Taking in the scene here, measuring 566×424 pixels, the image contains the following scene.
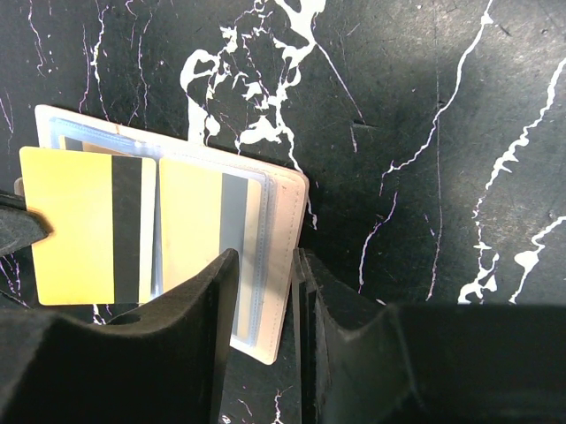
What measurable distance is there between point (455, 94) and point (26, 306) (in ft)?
1.076

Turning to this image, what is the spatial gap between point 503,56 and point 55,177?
7.07 inches

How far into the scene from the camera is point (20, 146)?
208 millimetres

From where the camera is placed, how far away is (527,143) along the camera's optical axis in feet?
0.369

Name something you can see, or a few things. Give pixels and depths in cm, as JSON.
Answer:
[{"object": "credit card", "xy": [80, 225], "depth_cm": 16.4}]

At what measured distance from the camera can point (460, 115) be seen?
0.117 metres

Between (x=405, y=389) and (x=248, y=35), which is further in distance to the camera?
(x=248, y=35)

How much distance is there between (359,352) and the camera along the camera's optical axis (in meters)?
0.047

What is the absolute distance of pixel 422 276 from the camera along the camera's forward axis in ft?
0.462

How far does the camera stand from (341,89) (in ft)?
0.421

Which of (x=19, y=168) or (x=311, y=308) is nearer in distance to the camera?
(x=311, y=308)

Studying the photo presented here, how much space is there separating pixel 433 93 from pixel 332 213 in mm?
59

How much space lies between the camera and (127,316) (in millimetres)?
74

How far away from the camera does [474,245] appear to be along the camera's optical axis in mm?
129

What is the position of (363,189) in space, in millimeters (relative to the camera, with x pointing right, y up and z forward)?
(32, 10, 138)

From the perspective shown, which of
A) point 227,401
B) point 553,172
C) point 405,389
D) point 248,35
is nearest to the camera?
point 405,389

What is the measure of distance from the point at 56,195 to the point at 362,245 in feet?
0.453

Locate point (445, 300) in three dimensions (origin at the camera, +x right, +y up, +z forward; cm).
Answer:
(6.6, -3.5, 14.1)
